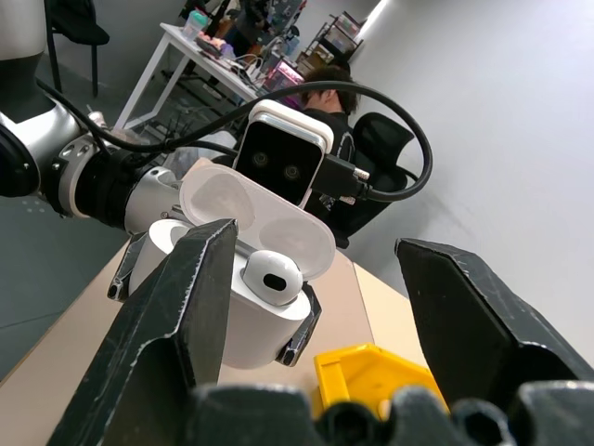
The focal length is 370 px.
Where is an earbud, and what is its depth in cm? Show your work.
Position in the image: (271, 274)
Endpoints: (246, 264), (299, 290)
Span in the image = √((299 − 246)² + (290 − 264)²) = 59 px
True span ≈ 2.3 cm
Distance from the camera = focal length × true span ÷ span in the image = 370 × 2.3 ÷ 59 = 14.4 cm
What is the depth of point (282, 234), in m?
0.165
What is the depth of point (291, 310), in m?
0.141
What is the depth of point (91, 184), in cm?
27.3
